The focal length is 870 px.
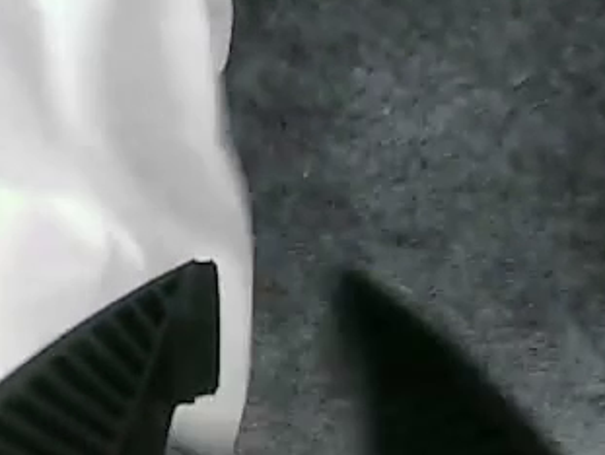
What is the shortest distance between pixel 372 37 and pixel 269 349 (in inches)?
2.83

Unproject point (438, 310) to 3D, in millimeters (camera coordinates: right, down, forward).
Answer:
(28, 17, 186)

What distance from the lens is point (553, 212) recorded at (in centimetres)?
17.5

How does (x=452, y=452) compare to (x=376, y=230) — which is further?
(x=376, y=230)

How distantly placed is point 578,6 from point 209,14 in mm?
65

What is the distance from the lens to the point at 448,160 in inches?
6.66

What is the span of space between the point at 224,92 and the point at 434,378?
7.1 centimetres

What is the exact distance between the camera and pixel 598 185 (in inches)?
6.77

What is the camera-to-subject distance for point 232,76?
0.517 feet

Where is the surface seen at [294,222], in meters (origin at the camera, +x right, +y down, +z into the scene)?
(-0.002, -0.001, 0.176)

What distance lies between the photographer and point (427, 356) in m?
0.114

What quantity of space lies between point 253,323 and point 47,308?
0.043 meters

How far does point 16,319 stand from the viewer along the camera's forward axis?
0.173m

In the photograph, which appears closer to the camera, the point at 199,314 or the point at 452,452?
the point at 452,452

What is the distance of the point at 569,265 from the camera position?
181 mm

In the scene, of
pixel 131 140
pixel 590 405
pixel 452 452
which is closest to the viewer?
pixel 452 452

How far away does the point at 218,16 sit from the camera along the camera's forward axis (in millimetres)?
149

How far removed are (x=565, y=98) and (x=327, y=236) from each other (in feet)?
0.173

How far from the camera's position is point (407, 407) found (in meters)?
0.103

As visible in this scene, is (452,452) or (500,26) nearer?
(452,452)

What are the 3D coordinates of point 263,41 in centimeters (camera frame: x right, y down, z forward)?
(-0.7, -3.4, 15.7)

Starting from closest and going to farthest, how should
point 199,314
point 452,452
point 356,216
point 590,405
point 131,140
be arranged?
point 452,452 < point 199,314 < point 131,140 < point 356,216 < point 590,405
